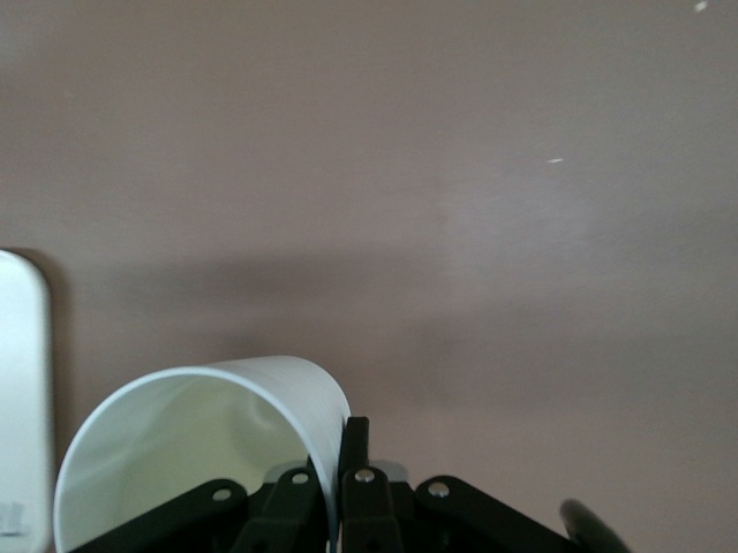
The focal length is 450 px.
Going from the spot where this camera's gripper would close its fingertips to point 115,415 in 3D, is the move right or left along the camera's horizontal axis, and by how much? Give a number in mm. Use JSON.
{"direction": "left", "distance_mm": 64}

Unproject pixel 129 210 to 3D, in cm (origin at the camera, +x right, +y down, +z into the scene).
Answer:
(-16.1, -4.5, 29.4)

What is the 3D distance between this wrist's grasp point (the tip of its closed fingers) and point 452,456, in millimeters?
157

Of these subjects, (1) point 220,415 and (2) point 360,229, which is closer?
(1) point 220,415

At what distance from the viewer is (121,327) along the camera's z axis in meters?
0.30

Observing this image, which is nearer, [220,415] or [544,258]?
[220,415]

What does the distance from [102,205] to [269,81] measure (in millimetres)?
138

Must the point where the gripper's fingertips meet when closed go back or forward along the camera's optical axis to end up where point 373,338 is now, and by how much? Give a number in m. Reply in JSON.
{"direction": "forward", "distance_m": 0.129}

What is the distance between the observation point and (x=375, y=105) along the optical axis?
0.934 feet

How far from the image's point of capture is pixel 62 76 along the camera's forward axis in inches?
11.44

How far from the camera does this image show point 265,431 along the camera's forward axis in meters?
0.20

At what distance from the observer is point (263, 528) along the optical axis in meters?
0.09

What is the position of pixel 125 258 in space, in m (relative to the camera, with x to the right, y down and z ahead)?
(-0.165, -0.013, 0.296)

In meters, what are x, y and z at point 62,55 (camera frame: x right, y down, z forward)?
(-0.202, -0.146, 0.290)

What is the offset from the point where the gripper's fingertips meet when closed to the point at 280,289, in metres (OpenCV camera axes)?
(-0.049, -0.052, 0.130)

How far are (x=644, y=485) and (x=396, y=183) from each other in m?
0.26

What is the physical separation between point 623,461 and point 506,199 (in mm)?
188

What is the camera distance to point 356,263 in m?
0.29

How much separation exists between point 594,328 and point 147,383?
26.3 centimetres

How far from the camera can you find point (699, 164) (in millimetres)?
279

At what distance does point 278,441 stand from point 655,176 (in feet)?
0.90

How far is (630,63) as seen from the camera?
0.28 m

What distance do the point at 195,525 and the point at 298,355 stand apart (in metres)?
0.20

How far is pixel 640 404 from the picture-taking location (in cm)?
28.8

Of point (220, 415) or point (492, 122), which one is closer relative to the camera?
point (220, 415)
